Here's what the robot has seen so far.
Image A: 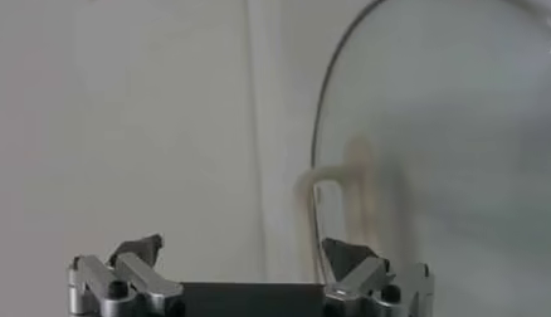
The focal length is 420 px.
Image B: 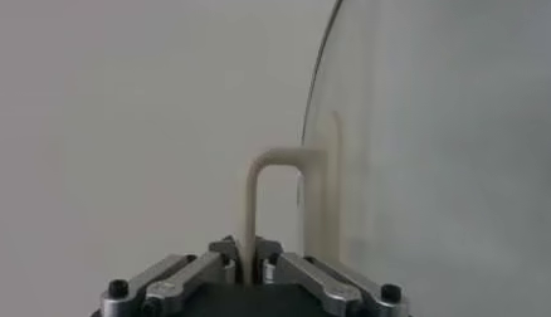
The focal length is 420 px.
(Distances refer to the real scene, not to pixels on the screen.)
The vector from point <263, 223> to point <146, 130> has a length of 0.195 m.
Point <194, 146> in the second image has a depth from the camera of 0.524 m.
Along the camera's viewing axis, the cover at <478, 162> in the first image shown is 0.224 m out.
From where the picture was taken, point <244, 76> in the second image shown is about 0.519 m away.
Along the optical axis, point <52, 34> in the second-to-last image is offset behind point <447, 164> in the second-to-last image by 0.270 m.
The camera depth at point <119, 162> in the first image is 0.557 m.
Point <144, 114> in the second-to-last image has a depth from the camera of 0.559 m.
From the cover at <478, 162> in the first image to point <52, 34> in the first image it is 0.525 m.
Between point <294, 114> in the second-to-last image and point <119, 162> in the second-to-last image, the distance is 0.262 m.
